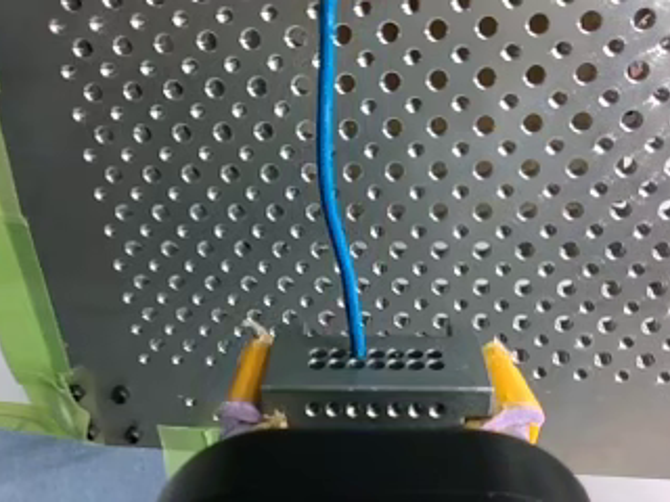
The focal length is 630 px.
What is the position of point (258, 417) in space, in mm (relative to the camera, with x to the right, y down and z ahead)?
(-14, 30, 114)

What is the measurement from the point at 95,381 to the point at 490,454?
13.19 inches

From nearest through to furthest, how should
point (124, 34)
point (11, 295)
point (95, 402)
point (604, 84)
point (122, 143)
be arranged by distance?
point (604, 84) → point (124, 34) → point (122, 143) → point (11, 295) → point (95, 402)

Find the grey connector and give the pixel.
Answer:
(373, 373)

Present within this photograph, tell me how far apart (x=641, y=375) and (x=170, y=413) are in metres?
0.26

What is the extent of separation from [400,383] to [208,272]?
0.756 feet

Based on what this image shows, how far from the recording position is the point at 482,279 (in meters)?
0.29

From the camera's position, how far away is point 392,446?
86 millimetres

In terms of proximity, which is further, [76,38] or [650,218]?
[76,38]

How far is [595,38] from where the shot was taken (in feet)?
0.79

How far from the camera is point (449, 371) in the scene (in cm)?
11.2

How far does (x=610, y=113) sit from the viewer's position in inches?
9.85

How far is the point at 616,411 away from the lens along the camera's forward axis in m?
0.31

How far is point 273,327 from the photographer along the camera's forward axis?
33.3 centimetres

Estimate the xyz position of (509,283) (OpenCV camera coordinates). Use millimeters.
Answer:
(82, 15, 291)

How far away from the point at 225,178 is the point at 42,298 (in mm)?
134

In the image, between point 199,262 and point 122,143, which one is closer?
point 122,143

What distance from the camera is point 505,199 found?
0.28m

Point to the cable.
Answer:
[327, 174]
